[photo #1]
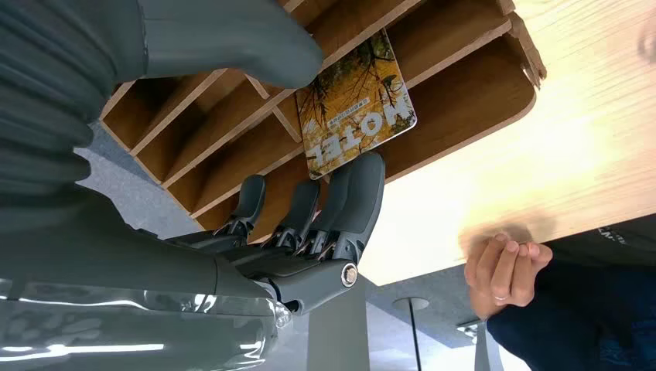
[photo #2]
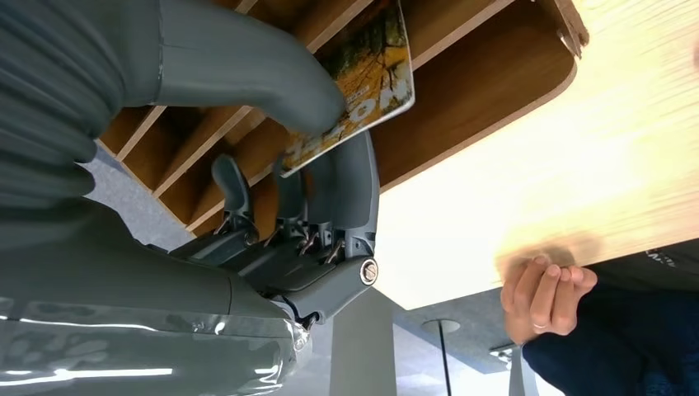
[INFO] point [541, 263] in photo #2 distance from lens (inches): 14
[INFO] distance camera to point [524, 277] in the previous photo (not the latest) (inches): 13
